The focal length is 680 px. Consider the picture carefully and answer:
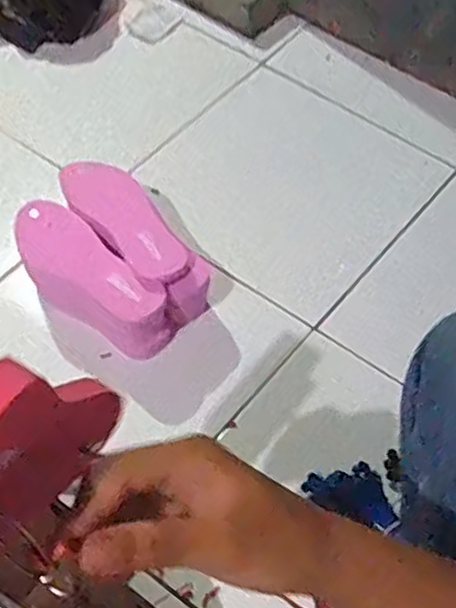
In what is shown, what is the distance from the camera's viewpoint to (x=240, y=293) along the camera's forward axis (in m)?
0.954

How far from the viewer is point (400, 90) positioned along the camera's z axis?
4.009 feet

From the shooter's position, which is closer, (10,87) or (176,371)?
(176,371)

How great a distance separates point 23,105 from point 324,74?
54.4 cm

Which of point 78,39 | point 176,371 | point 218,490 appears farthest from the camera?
point 78,39

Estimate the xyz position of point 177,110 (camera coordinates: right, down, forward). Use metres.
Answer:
(-0.087, -0.332, 1.361)

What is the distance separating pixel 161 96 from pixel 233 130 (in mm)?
139

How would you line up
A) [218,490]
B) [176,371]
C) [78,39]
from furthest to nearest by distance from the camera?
[78,39] > [176,371] > [218,490]

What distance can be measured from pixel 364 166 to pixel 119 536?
1101 mm

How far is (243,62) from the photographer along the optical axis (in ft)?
4.221

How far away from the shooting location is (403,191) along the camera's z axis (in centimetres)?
127.0

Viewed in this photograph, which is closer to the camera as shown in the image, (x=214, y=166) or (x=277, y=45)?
(x=277, y=45)

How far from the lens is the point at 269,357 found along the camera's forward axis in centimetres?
91.7

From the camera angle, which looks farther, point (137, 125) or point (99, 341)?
point (137, 125)

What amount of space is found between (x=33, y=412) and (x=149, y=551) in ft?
1.185

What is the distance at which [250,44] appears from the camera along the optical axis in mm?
1294

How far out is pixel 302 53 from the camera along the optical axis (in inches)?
49.37

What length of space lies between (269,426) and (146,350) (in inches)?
7.49

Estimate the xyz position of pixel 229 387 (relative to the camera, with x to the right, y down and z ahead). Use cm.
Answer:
(0.3, 11.3, 89.4)

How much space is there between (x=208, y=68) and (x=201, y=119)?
8.8 cm

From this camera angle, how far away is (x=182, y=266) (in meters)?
0.899

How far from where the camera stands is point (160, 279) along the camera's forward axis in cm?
88.3

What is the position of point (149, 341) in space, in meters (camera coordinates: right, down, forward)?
(-0.101, 0.055, 0.913)
